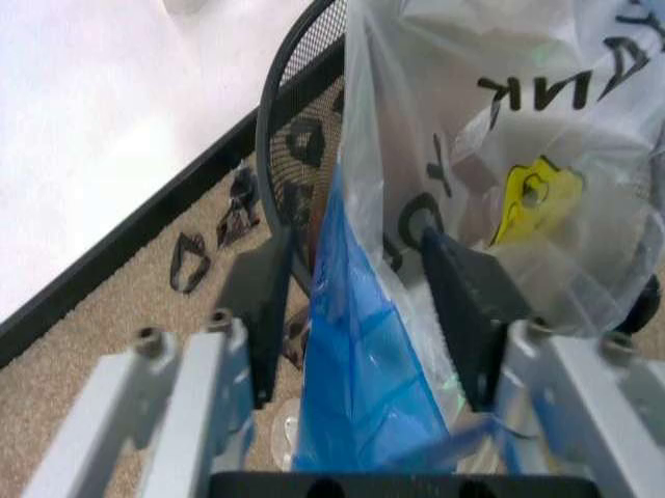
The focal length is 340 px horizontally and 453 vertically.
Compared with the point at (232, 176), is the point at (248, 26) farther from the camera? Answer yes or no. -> No.
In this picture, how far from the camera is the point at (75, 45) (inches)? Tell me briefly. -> Estimated at 12.4 inches.
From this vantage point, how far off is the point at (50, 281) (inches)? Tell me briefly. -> Estimated at 17.6 inches.
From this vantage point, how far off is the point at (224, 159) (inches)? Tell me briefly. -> Roughly 19.9 inches.
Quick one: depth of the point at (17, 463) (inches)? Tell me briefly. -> I'd say 17.1 inches.
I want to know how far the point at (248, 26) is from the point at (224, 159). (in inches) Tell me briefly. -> Straight line: 5.9 inches.
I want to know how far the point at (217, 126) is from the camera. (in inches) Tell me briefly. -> Looks like 18.6 inches.
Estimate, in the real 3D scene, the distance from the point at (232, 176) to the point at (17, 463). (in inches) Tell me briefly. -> Looks like 15.6 inches.
